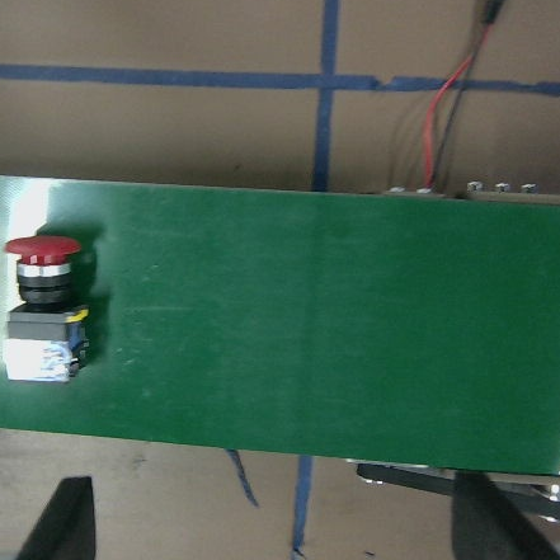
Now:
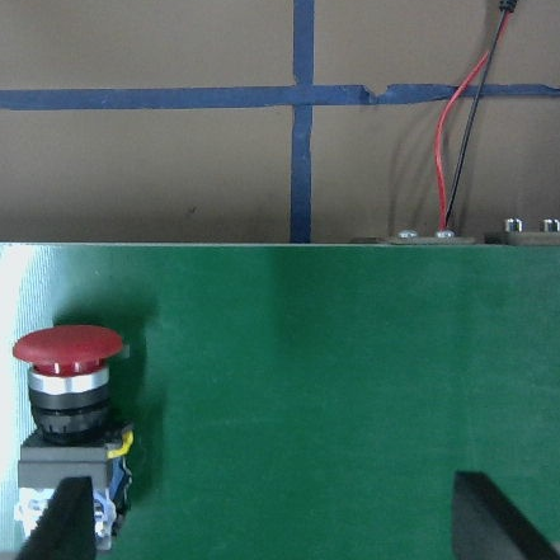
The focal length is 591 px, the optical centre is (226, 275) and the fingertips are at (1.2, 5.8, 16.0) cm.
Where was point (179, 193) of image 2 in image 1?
[228, 153]
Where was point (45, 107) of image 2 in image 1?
[127, 81]
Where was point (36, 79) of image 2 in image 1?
[121, 60]
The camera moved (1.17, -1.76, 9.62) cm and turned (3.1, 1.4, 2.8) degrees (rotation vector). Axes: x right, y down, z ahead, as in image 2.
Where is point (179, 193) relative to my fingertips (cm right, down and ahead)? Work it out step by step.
Match in image 1: (228, 153)
Lens distortion: small
With the camera's turn undone = (228, 153) rotated by (-3.1, -1.4, -2.8) degrees = (208, 186)
Parallax in x = 208 - 179 = 29 px
Pixels from centre = 208 - 226 = -18 px
Depth = (focal length * move right - pixels from centre * move ahead) / parallax = (591 * 1.17 - (-18) * 9.62) / 29 = (691.47 - (-173.16)) / 29 = 864.63 / 29 = 29.8 cm
Right of the camera = (x - centre x) * depth / focal length = (179 - 226) * 29.8 / 591 = -2.4 cm
Down from the camera = (y - centre y) * depth / focal length = (193 - 275) * 29.8 / 591 = -4.1 cm
Offset = (right, down, depth) - fingertips = (-2.4, -4.1, 29.8) - (1.2, 5.8, 16.0) = (-3.6, -9.9, 13.8) cm
Between the fingers? no
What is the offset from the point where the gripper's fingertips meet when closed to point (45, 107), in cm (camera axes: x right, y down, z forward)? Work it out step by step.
Match in image 1: (127, 81)
Lens distortion: small
With the camera's turn undone = (127, 81) rotated by (-3.1, -1.4, -2.8) degrees = (105, 120)
Parallax in x = 105 - 45 = 60 px
Pixels from centre = 105 - 226 = -121 px
Depth = (focal length * move right - pixels from centre * move ahead) / parallax = (591 * 1.17 - (-121) * 9.62) / 60 = (691.47 - (-1164.02)) / 60 = 1855.49 / 60 = 30.9 cm
Right of the camera = (x - centre x) * depth / focal length = (45 - 226) * 30.9 / 591 = -9.5 cm
Down from the camera = (y - centre y) * depth / focal length = (107 - 275) * 30.9 / 591 = -8.8 cm
Offset = (right, down, depth) - fingertips = (-9.5, -8.8, 30.9) - (1.2, 5.8, 16.0) = (-10.7, -14.6, 14.9) cm
Between the fingers? no
